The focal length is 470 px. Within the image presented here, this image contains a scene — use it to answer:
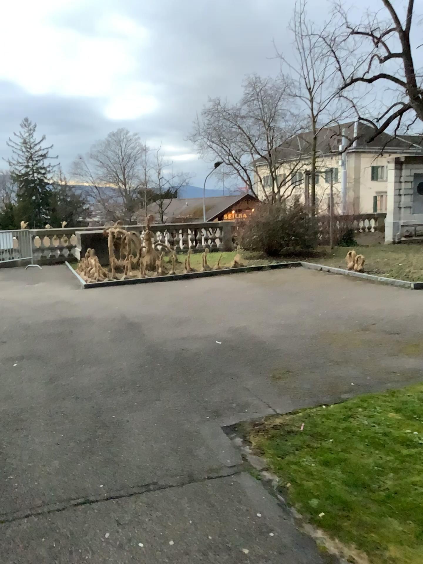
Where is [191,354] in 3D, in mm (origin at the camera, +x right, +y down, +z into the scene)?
(-189, 787, 4676)

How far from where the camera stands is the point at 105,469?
2.69 m

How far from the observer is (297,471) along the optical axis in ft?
8.57

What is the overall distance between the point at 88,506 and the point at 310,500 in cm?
112

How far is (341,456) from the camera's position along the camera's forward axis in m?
2.73

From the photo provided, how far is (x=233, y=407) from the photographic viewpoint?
11.4ft

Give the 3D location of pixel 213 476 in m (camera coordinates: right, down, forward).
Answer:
(0.02, 1.11, 2.61)

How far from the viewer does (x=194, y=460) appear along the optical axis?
277cm

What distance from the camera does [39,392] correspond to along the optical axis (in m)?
3.80

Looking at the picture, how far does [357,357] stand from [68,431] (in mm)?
2681

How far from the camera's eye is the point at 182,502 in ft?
7.84

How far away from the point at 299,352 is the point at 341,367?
546 mm

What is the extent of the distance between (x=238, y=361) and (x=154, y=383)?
897 millimetres

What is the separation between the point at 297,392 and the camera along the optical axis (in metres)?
3.71

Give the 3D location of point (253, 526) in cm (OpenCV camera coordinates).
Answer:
(20, 118, 221)

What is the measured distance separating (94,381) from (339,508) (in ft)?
7.81

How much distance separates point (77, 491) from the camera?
249cm
